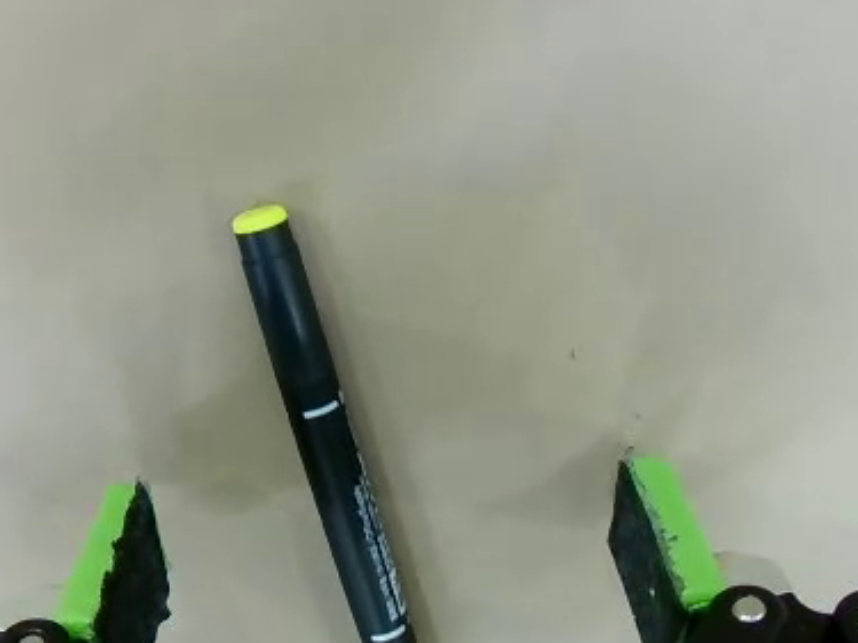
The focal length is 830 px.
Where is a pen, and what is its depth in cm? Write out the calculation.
Pixel: (282, 298)
Edges: (313, 493), (368, 476)
Apparent size = sqrt((368 - 313)^2 + (493 - 476)^2) = 58 px
Actual size ≈ 1.0 cm
Depth = focal length * actual size / apparent size = 830 * 1.0 / 58 = 14.3 cm
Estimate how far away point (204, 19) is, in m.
0.129
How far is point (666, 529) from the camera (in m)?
0.112
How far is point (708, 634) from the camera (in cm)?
8.6
